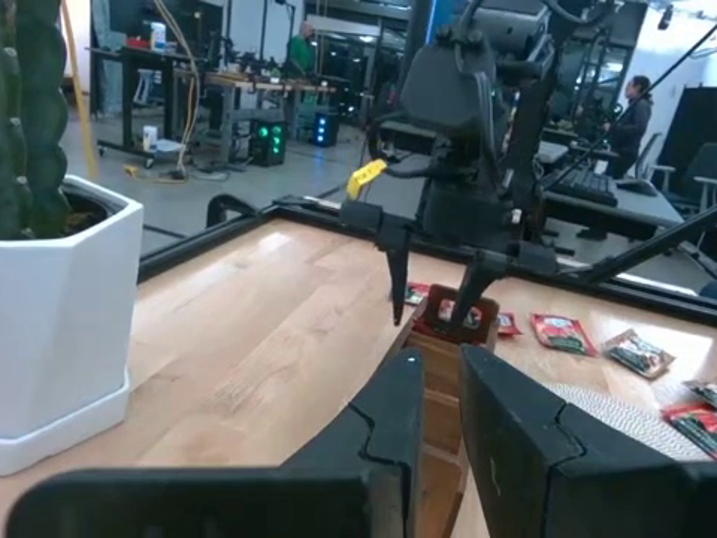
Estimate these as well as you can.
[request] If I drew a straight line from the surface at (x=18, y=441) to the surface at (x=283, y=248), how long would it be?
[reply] 42.3 cm.
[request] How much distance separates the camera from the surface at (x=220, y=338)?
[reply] 44.3 cm.
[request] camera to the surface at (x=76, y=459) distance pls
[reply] 29.8 cm.
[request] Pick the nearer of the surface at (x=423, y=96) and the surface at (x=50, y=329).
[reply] The surface at (x=50, y=329).
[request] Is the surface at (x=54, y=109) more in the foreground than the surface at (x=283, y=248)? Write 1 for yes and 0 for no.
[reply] 1
